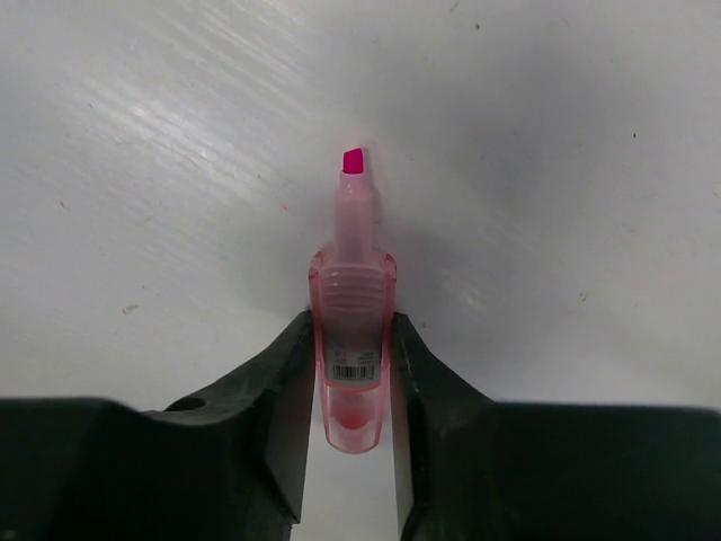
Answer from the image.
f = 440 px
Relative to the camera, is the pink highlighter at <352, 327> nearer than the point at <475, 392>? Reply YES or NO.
NO
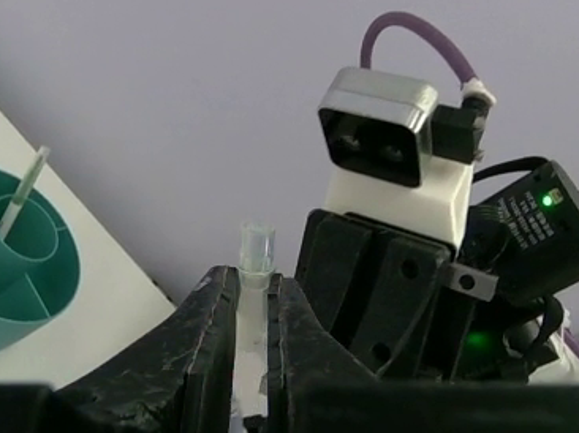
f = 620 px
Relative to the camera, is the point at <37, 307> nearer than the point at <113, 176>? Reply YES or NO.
YES
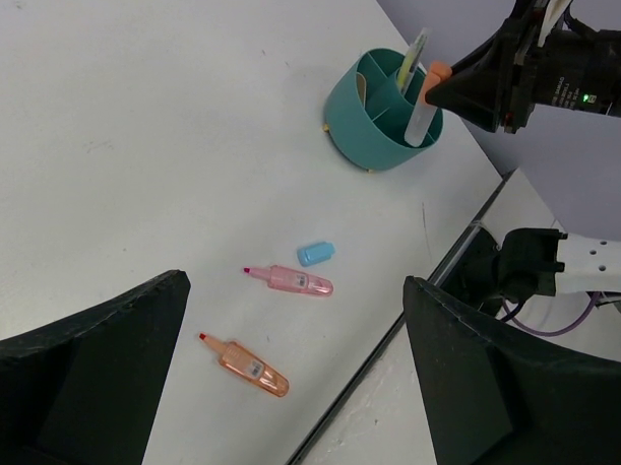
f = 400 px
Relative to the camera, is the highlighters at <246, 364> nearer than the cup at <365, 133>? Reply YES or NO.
YES
